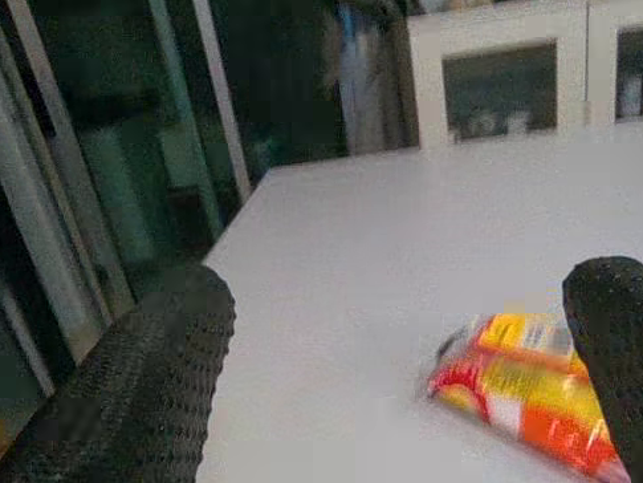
### Of the surface at [432, 25] and the yellow-and-orange snack wrapper @ [534, 389], is the latter farther from the camera? Return JSON.
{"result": false}

### Need depth of the surface at [163, 409] from the camera. Answer in mm. Return JSON.
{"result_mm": 73}

### From where the camera is, is the surface at [19, 301] the more distant one compared to the surface at [141, 388]? Return JSON.
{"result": true}

